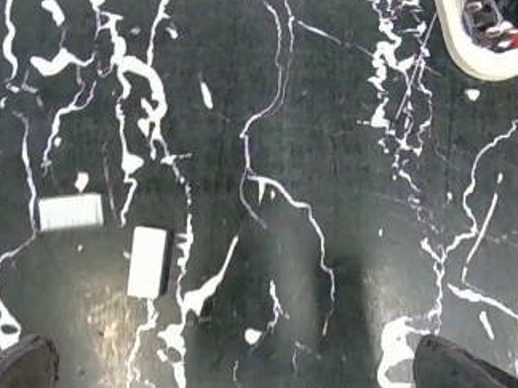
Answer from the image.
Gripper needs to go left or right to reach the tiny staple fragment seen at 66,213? Left, I think.
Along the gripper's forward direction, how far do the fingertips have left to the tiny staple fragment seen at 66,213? It's 3.9 inches.
